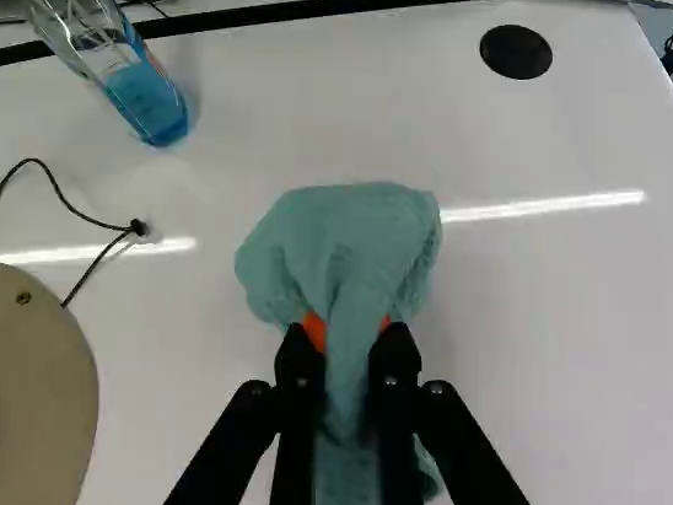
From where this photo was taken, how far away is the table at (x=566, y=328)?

Around 10.4 inches

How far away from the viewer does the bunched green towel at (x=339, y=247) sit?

Around 5.1 inches

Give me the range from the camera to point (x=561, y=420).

Around 9.5 inches

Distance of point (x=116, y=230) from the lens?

Around 11.7 inches

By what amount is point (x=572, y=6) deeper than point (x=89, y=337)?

Around 4.4 inches

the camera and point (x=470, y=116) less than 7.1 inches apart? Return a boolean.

False

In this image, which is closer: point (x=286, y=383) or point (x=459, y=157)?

Point (x=286, y=383)

